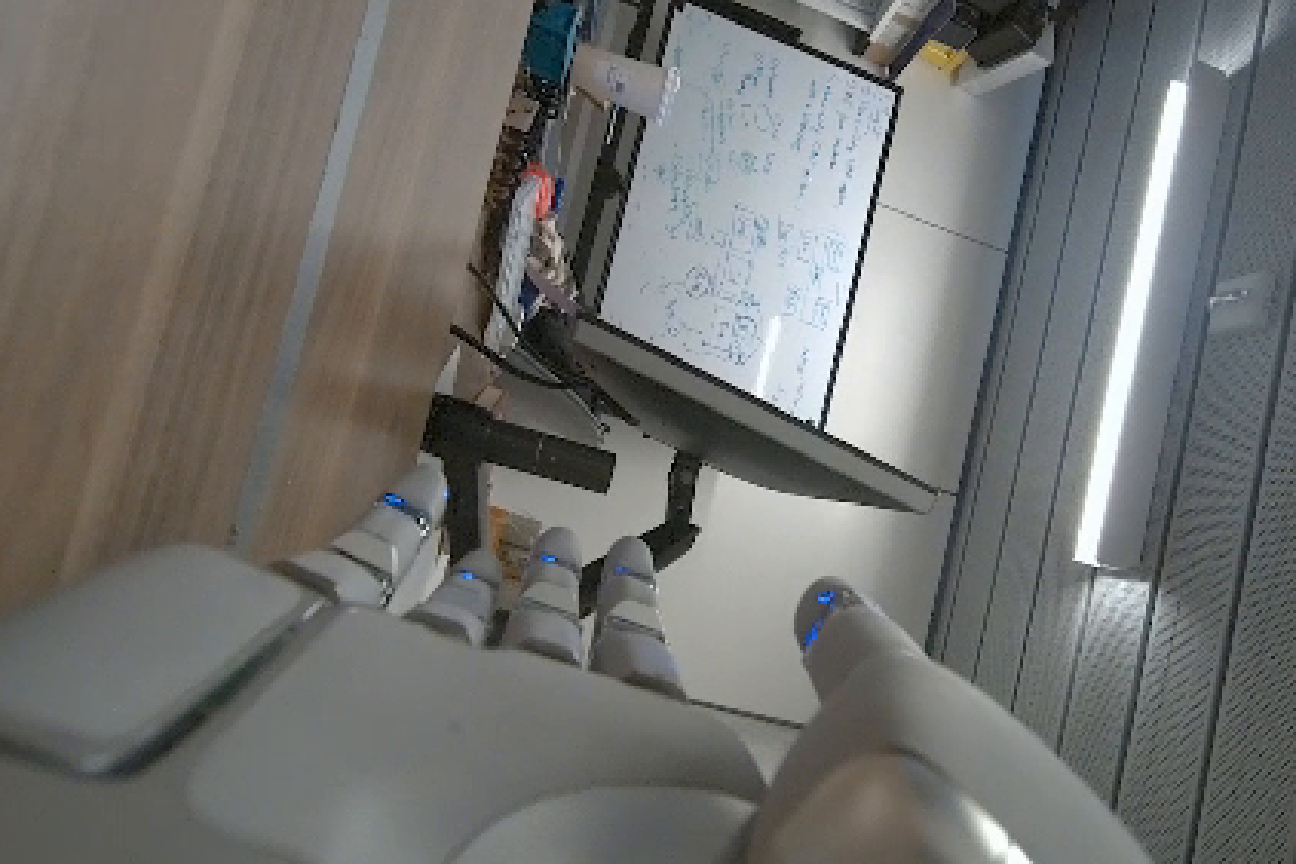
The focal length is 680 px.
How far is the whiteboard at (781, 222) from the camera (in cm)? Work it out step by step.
Actual size ≈ 76.0 cm
Edge pixels: (633, 182), (863, 244)
Size in the image = sqrt((863 - 633)^2 + (244 - 182)^2) = 238 px
Depth = focal length * actual size / size in the image = 680 * 76.0 / 238 = 217.1 cm
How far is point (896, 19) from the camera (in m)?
2.27
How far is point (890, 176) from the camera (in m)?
2.47
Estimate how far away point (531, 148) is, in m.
0.84
